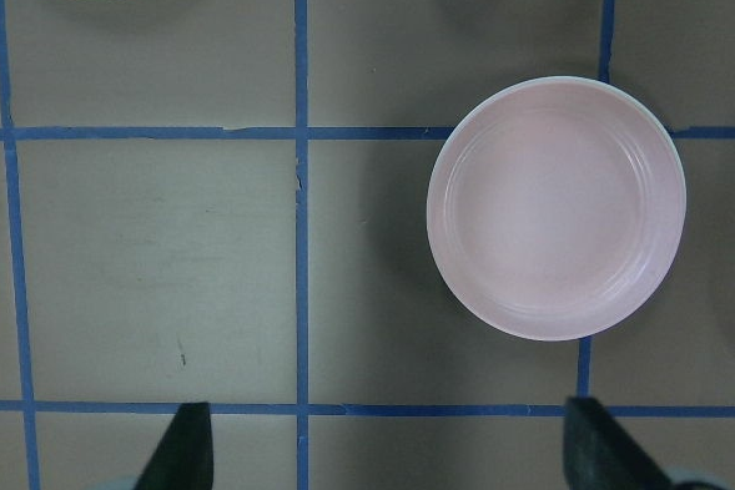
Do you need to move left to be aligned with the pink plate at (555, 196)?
Nope
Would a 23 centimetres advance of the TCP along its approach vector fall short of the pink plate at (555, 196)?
Yep
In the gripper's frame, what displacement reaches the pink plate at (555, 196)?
16.2 centimetres to the right, 2.9 centimetres up, 31.8 centimetres forward
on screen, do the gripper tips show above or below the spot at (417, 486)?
Above
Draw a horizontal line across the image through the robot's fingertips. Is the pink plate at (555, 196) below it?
Nope
